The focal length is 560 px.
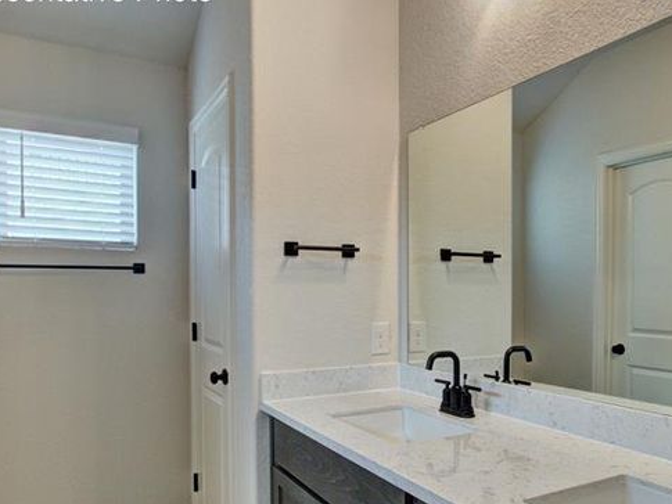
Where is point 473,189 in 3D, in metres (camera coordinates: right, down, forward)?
(0.49, -0.21, 1.92)

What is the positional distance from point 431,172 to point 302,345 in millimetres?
798

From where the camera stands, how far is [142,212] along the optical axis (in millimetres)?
2906

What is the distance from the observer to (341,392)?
2054mm

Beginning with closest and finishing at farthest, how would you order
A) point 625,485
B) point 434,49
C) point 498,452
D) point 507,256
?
point 625,485
point 498,452
point 507,256
point 434,49

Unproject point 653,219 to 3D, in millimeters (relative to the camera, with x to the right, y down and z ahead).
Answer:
(774, -78, 1282)

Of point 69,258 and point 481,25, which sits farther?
point 69,258

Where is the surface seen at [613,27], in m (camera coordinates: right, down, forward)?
(0.71, -0.57, 1.40)

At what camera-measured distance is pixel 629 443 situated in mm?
1232

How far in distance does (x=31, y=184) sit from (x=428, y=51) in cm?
185

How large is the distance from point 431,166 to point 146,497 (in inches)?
84.7

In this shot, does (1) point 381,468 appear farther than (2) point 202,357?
No

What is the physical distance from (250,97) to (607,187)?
1.24m

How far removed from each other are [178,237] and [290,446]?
1521mm

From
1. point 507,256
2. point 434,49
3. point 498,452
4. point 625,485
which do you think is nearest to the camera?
point 625,485

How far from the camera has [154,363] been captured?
288cm

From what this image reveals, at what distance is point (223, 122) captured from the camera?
7.71ft

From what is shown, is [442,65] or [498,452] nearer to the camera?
[498,452]

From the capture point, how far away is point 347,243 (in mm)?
2139

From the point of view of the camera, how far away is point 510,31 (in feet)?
5.74

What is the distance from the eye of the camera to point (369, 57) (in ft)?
7.40

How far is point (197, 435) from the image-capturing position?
2.76 meters

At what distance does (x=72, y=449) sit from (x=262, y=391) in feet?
4.37
